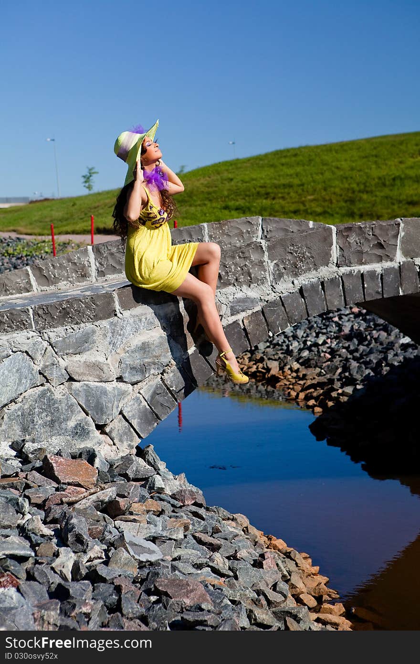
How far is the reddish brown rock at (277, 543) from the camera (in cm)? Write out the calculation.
Opposite edges: (267, 541), (288, 548)
Physical size ≈ 16.8 cm
Size in the image = √((288 - 267)² + (548 - 541)²) = 22 px
Focal length ≈ 710 px
Distance from the camera = focal length × physical size / size in the image = 710 × 16.8 / 22 = 542.2 cm
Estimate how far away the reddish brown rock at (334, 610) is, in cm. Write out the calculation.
Opposite edges: (319, 610), (345, 610)
Physical size ≈ 16.7 cm
Size in the image = 345 - 319 = 26 px
Distance from the camera = focal length × physical size / size in the image = 710 × 16.7 / 26 = 456.0 cm
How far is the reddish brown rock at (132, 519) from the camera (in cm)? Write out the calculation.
Opposite edges: (113, 520), (146, 521)
Physical size ≈ 18.4 cm
Size in the image = √((146 - 113)² + (521 - 520)²) = 33 px
Distance from the camera = focal length × physical size / size in the image = 710 × 18.4 / 33 = 395.9 cm
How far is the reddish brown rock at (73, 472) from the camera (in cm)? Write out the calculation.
Opposite edges: (42, 466), (97, 477)
Physical size ≈ 34.8 cm
Size in the image = √((97 - 42)² + (477 - 466)²) = 56 px
Distance from the camera = focal length × physical size / size in the image = 710 × 34.8 / 56 = 441.2 cm
